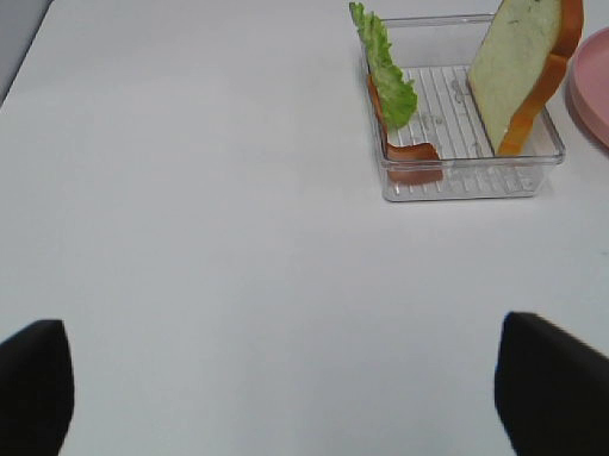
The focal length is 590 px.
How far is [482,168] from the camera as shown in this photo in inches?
17.70

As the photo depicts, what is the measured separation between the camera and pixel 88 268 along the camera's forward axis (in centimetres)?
43.2

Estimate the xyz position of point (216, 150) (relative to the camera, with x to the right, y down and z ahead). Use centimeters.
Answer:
(-7.7, -6.8, 51.0)

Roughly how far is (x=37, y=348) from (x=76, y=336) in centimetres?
31.8

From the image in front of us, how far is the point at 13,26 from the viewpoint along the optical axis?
0.582 metres

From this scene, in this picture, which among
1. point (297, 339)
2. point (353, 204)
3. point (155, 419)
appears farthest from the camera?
point (353, 204)

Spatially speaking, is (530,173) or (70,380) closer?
(70,380)

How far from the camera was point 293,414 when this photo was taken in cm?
36.5

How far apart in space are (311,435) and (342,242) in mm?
146

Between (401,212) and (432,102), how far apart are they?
0.139 m

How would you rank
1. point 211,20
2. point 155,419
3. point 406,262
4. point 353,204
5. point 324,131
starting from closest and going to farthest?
point 155,419 → point 406,262 → point 353,204 → point 324,131 → point 211,20

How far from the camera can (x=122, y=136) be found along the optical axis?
1.709ft

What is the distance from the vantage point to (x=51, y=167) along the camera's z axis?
0.497m

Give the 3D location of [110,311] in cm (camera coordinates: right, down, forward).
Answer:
(-13.6, 5.8, 41.0)

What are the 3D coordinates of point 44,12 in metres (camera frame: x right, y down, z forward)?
(-0.295, -0.245, 0.653)

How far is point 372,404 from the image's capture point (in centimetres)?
37.0

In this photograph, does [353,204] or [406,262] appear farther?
[353,204]

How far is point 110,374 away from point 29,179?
204 millimetres

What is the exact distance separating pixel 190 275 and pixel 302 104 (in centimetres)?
20.9

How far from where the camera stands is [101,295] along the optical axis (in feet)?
1.371

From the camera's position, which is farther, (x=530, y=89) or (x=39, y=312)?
(x=530, y=89)

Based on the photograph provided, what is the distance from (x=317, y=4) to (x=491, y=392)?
462 mm

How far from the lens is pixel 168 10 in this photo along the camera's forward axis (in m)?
0.649
